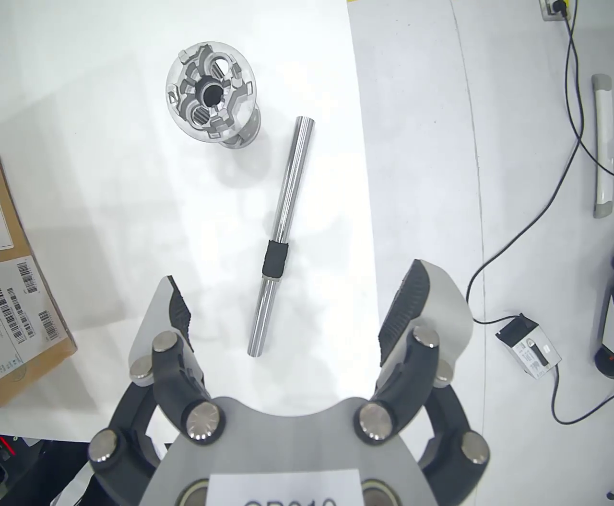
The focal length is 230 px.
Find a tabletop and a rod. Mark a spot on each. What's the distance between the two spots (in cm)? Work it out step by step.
Tabletop: pixel (120, 216), depth ≈ 21.6 cm
Rod: pixel (288, 201), depth ≈ 20.7 cm
Difference in the image plane ≈ 16.2 cm
Depth difference = 21.6 - 20.7 = 0.9 cm
Total distance = √(difference in the image plane² + depth difference²) = √(16.2² + 0.9²) = 16.2 cm
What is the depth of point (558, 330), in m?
0.802
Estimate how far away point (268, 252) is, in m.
0.210
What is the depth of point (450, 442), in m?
0.062
